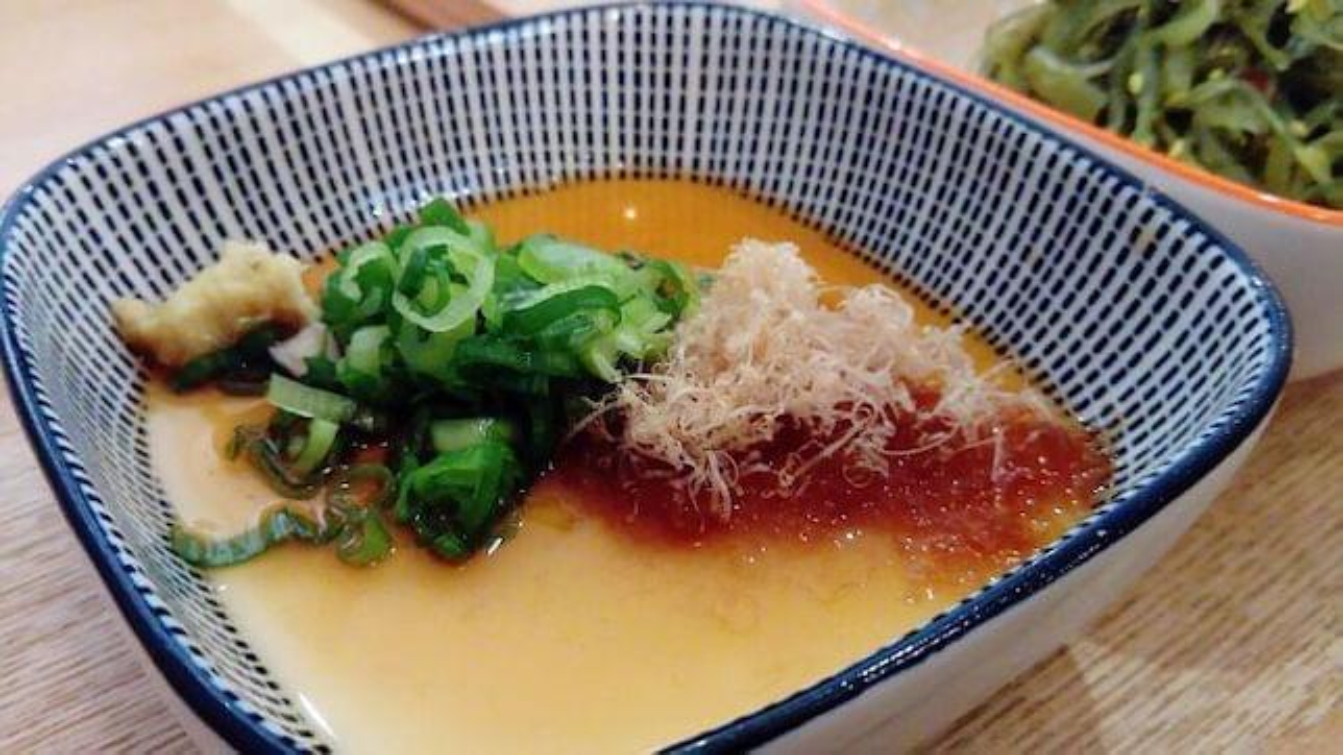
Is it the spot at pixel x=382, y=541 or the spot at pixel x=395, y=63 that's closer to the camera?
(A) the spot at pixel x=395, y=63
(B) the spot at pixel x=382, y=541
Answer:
(B)
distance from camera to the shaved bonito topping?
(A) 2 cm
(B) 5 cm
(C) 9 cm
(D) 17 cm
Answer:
(D)
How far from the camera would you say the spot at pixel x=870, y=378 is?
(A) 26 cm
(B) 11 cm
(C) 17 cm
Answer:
(C)
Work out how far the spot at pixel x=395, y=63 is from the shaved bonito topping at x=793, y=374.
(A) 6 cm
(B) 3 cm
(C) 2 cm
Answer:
(A)
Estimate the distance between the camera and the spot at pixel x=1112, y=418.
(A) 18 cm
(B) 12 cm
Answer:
(A)
